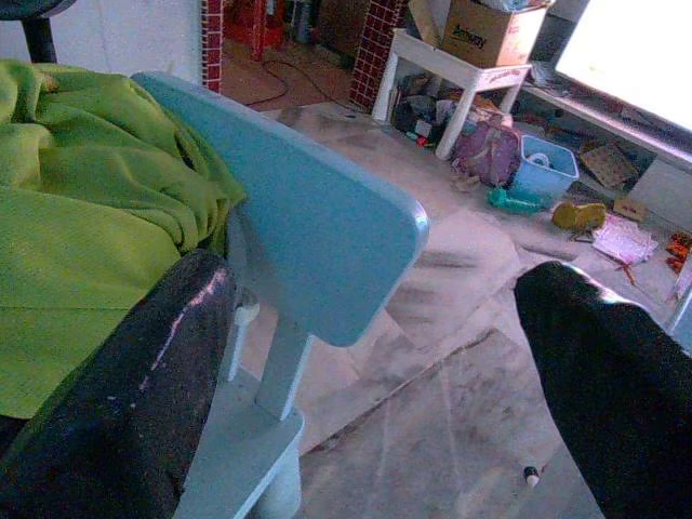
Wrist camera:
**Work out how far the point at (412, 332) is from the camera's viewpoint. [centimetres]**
113.2 centimetres

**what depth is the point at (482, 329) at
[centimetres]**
119.5 centimetres

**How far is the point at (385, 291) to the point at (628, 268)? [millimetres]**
1534 millimetres

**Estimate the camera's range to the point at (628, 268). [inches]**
61.9 inches

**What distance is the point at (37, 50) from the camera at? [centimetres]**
75.9 centimetres

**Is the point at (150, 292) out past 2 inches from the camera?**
yes

